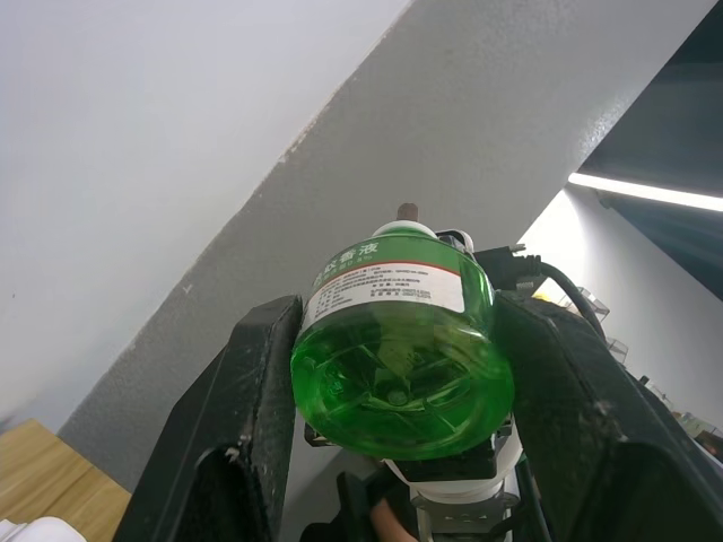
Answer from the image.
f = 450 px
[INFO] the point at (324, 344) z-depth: 84 millimeters.
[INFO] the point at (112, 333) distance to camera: 589 millimeters.
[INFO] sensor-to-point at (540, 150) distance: 708 millimeters.
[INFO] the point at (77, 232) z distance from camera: 356 millimeters.
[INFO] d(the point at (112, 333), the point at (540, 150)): 683 millimeters.
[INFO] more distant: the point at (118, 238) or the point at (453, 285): The point at (118, 238).
